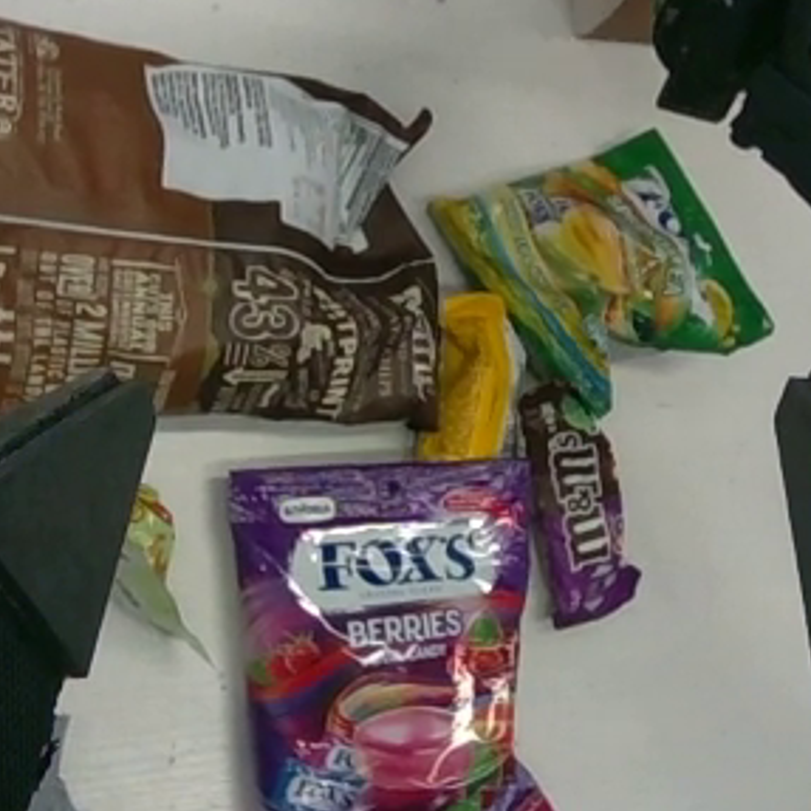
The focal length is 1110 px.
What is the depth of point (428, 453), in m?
0.505
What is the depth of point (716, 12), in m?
0.380
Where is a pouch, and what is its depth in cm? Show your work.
Location: (394, 665)
Endpoints: (246, 690), (514, 678)
Size in the image = sqrt((514 - 246)**2 + (690 - 678)**2) = 268 px
Actual size ~ 11.4 cm
Depth = focal length * actual size / size in the image = 1110 * 11.4 / 268 = 47.2 cm
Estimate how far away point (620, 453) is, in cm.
59.3
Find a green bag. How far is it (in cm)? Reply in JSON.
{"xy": [620, 261], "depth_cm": 54.9}
